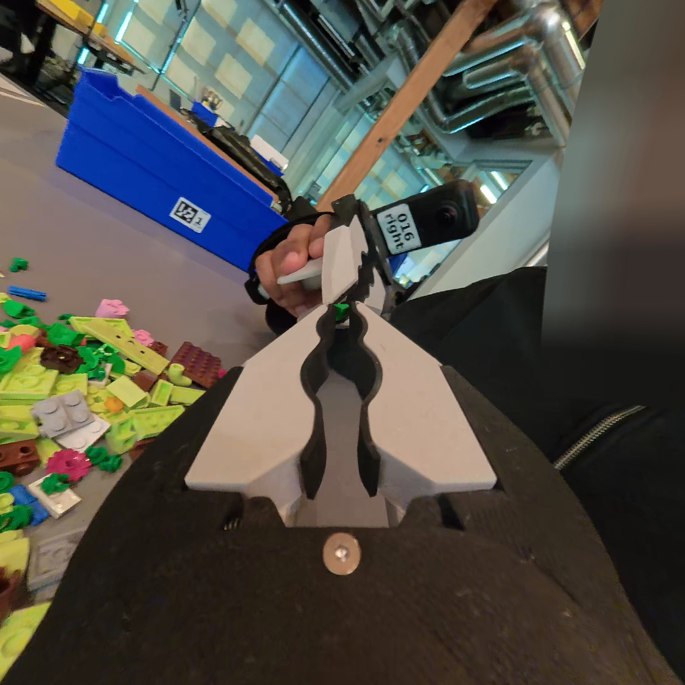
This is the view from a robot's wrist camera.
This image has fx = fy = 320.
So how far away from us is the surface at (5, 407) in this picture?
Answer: 0.13 m
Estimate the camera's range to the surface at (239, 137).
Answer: 1.59 m
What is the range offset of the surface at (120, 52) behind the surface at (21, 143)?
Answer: 2.87 m
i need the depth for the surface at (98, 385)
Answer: 0.16 m
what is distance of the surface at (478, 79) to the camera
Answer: 2.61 m
